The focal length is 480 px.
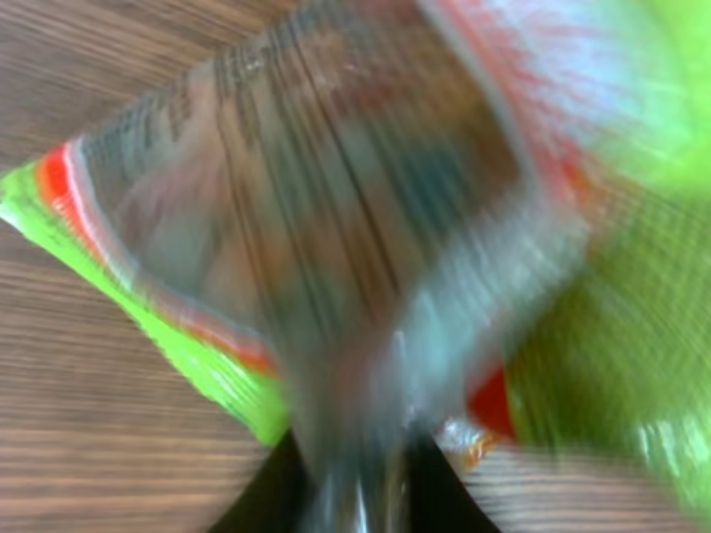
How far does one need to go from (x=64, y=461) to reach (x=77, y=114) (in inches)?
3.93

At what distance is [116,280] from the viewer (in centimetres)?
12.4

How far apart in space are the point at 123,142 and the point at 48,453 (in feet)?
0.308

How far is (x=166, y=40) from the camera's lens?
0.379ft

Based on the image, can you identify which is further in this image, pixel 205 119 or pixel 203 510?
pixel 203 510

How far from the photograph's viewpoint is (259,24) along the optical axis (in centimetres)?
12.1

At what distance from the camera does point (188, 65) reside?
0.390 ft

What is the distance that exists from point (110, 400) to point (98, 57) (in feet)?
0.307

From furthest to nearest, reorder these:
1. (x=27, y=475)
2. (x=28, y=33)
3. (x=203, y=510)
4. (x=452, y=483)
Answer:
(x=203, y=510), (x=27, y=475), (x=28, y=33), (x=452, y=483)

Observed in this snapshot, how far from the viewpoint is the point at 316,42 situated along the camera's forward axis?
0.119 meters

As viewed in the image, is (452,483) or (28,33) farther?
(28,33)

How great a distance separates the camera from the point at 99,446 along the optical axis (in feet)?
0.473

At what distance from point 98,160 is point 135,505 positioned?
0.111 m

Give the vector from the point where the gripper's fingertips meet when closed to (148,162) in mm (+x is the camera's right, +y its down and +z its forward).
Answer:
(-49, -59, 20)

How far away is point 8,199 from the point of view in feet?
0.375

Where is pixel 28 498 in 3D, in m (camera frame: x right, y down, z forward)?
(-0.097, 0.069, 0.142)

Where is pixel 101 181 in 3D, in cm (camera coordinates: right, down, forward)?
(-6.0, -2.0, 11.4)

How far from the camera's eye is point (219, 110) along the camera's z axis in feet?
0.378

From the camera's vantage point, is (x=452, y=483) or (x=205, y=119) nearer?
(x=452, y=483)

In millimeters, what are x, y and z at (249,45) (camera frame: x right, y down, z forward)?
(-26, -55, 119)

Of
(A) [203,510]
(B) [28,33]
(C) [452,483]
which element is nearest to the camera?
(C) [452,483]

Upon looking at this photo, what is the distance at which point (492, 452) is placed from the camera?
210mm

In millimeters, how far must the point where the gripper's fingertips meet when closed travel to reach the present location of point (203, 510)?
102

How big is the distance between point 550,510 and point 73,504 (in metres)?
0.216

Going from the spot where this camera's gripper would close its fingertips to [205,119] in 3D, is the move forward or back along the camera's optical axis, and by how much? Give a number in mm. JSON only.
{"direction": "forward", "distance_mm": 20}

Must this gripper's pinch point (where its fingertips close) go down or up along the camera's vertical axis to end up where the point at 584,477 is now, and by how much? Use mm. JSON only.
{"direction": "down", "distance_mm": 75}

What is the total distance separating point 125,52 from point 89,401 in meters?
0.096
